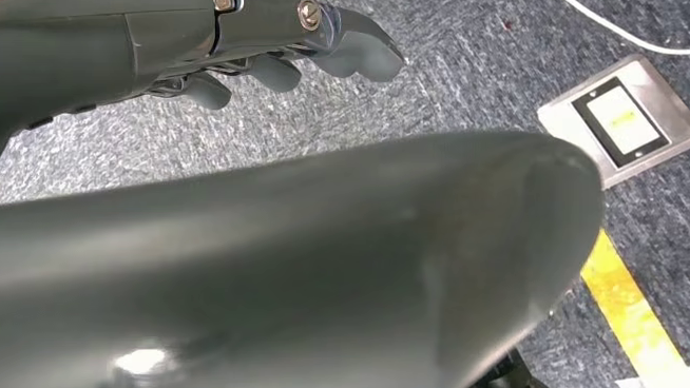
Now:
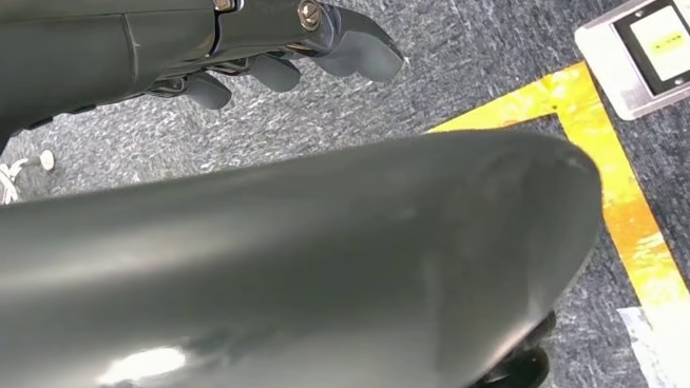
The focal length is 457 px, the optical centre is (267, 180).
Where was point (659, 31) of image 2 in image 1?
[614, 109]
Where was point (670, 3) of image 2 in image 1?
[619, 84]
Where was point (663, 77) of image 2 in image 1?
[623, 150]
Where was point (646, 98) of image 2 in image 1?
[611, 170]
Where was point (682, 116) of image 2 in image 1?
[647, 186]
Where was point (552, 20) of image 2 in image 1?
[515, 101]
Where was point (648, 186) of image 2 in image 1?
[626, 253]
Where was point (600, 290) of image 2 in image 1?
[596, 361]
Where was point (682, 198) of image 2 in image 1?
[660, 265]
